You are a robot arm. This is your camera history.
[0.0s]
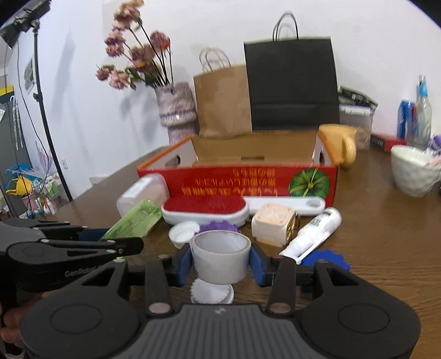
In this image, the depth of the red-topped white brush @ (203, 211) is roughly 27.6 cm.
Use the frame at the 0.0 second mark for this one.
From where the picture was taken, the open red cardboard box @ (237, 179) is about 29.4 cm away.
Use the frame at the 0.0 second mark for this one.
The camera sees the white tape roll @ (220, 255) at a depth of 11.2 cm.
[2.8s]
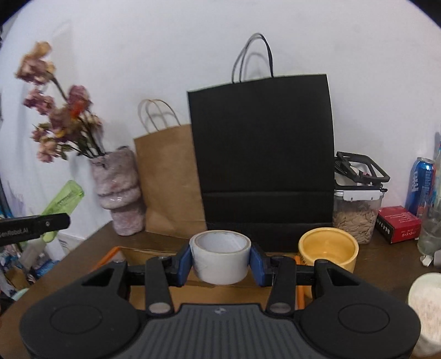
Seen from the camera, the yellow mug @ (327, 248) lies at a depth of 30.4 cm.
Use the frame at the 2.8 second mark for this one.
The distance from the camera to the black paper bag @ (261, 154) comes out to 34.1 cm.
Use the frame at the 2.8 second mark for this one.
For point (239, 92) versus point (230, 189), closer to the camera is point (239, 92).
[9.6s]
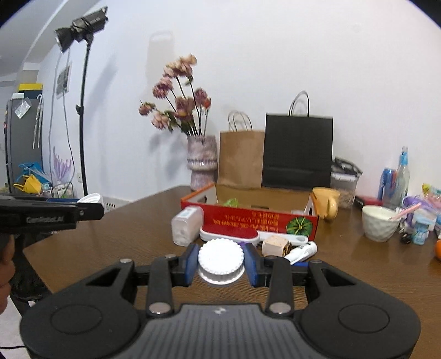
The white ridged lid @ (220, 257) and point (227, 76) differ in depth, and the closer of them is the white ridged lid @ (220, 257).
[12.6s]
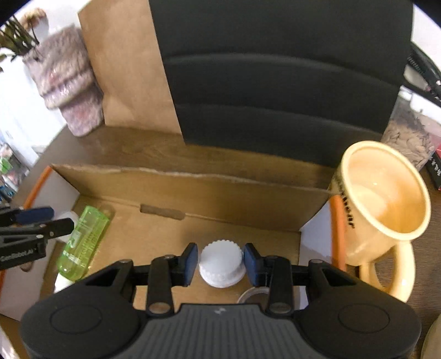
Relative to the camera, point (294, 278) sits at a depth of 8.7 cm.
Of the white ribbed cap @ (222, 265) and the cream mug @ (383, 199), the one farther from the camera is the cream mug.
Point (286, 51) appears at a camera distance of 14.4 cm.
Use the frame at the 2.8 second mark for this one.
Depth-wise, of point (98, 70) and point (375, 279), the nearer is point (375, 279).
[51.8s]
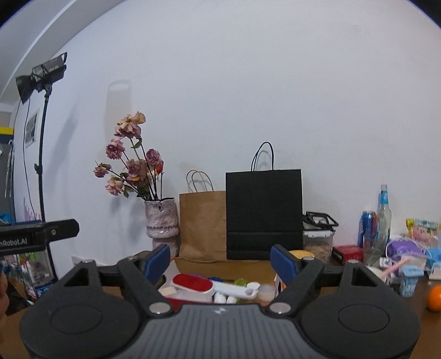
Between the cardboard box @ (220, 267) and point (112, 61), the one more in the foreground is the cardboard box @ (220, 267).
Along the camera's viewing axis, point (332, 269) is 8.2 cm out.
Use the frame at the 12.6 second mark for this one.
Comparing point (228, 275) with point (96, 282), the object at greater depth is point (228, 275).
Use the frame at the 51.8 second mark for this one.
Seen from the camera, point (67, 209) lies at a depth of 113.8 cm.
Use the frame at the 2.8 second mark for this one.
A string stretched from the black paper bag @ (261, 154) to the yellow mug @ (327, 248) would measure 19.5 cm.
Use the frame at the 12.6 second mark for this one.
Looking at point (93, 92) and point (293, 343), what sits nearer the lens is point (293, 343).
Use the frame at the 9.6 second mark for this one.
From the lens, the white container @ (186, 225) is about 41.2 cm away.
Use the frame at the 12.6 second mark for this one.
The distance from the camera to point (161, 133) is 30.7 cm.
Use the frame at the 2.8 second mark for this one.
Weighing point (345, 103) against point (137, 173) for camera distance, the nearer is point (345, 103).
